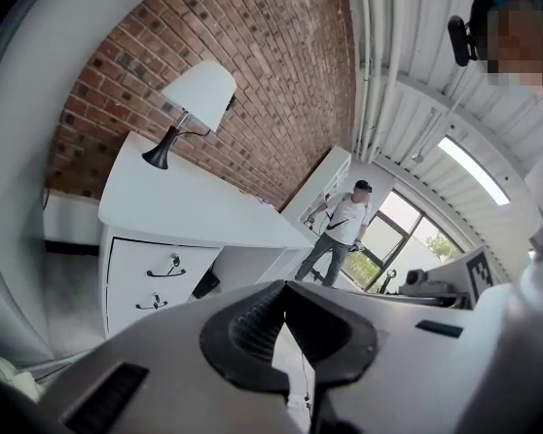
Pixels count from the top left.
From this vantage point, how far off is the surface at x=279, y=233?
31.6 in
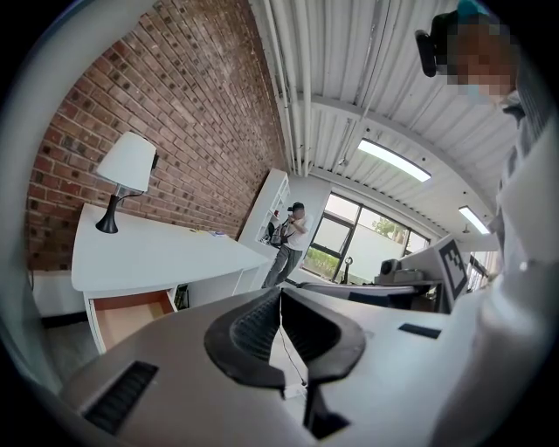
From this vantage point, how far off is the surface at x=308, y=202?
127.9 in
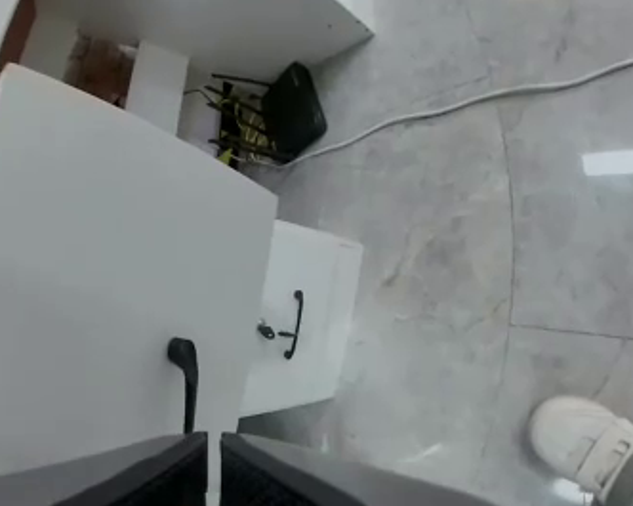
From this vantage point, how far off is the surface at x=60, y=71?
19.1 in
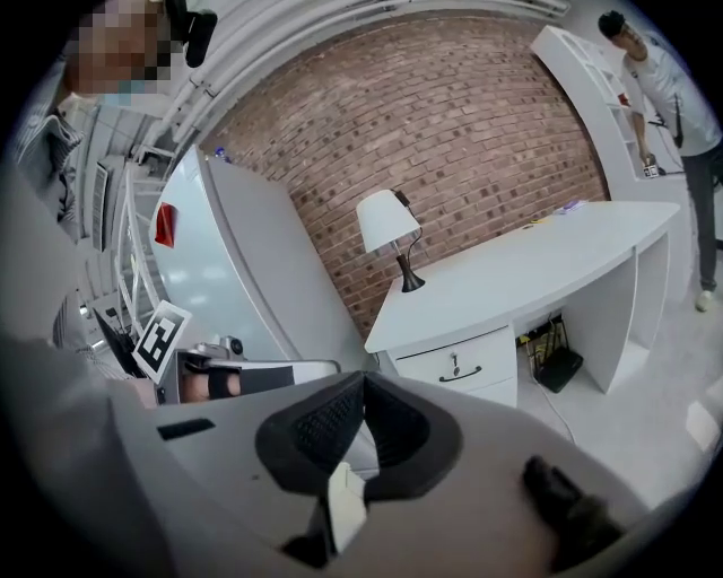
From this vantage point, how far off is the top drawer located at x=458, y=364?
15.5 in
